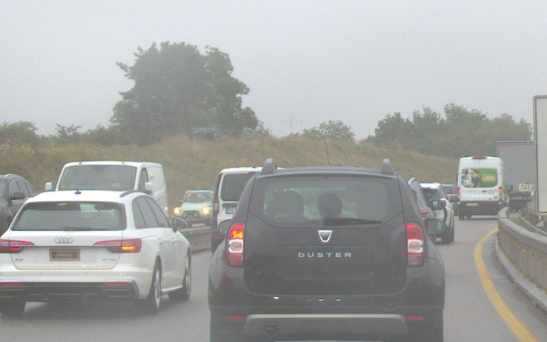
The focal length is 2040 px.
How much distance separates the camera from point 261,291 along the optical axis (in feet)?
49.1

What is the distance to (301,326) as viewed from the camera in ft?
48.9

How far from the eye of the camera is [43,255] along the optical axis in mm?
22121

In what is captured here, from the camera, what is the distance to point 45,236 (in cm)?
2212

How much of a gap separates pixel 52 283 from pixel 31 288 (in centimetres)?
26

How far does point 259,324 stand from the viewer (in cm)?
1500

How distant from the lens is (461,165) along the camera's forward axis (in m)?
34.4

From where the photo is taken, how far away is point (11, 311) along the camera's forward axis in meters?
22.1

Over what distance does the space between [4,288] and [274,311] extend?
772 centimetres

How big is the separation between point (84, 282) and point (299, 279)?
24.4ft

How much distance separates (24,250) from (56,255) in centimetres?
43

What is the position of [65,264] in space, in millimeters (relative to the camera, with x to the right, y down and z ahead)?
(-2231, 998, 22086)

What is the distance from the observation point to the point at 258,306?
49.1 feet

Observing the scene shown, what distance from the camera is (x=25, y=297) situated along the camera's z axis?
2214cm

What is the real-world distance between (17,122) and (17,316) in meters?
2.06

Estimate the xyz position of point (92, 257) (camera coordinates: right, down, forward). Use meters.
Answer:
(-1.95, 0.93, 22.13)

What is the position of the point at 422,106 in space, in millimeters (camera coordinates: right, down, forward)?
(2504, -1084, 34409)
